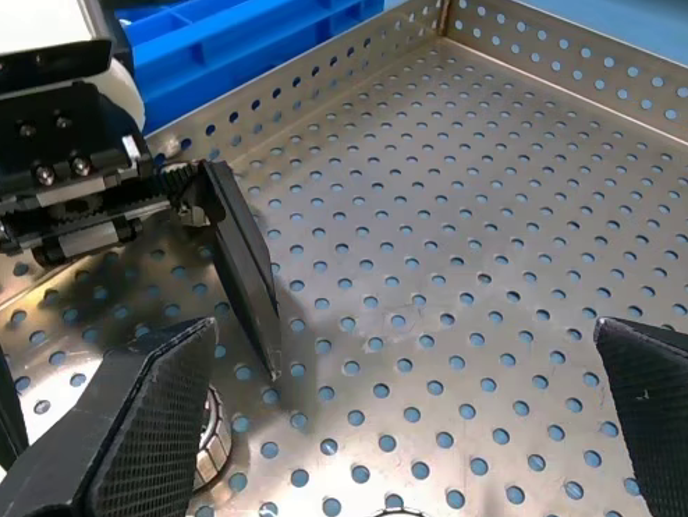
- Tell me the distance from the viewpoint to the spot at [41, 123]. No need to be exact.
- From the lens, the spot at [41, 123] is about 16 cm away.
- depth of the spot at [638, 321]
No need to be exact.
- The camera is separated from the spot at [638, 321] by 25 cm.
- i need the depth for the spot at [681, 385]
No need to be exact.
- In this image, the depth of the spot at [681, 385] is roughly 8 cm.
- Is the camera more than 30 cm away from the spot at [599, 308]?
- No.
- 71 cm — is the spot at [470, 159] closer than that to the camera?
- Yes.
